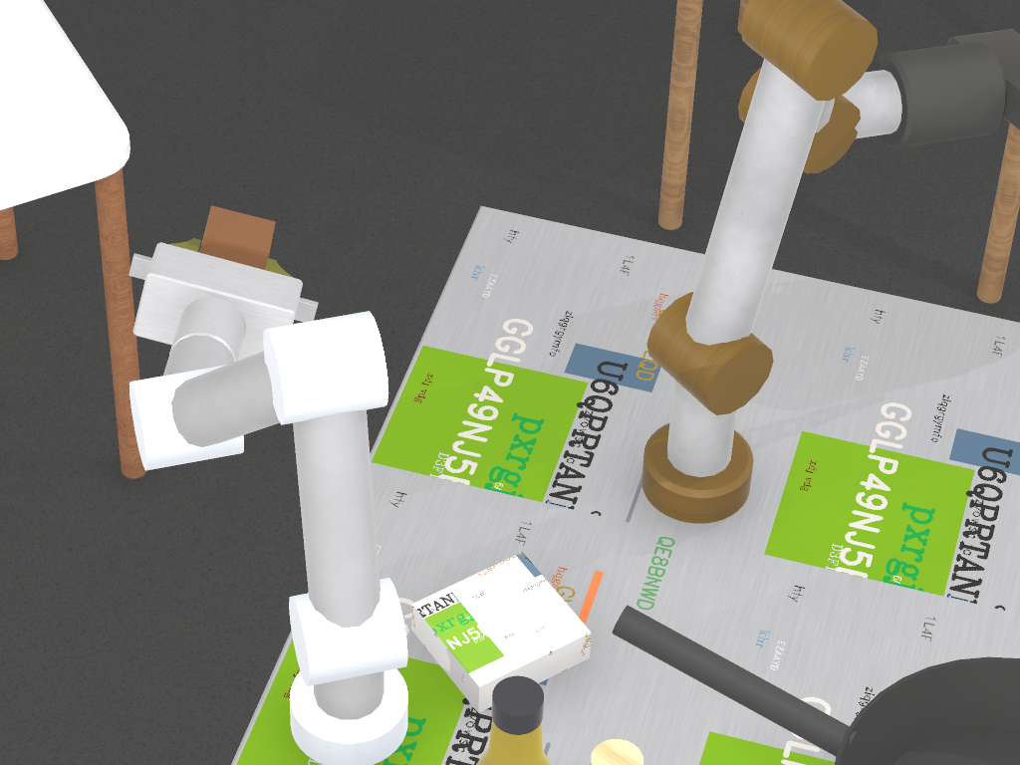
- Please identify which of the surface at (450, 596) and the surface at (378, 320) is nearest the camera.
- The surface at (450, 596).
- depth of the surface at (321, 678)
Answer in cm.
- 191 centimeters.
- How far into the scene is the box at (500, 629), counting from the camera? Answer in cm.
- 203 centimeters.
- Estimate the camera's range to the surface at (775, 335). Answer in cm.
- 228 centimeters.
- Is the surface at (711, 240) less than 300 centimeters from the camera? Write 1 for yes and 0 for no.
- 1
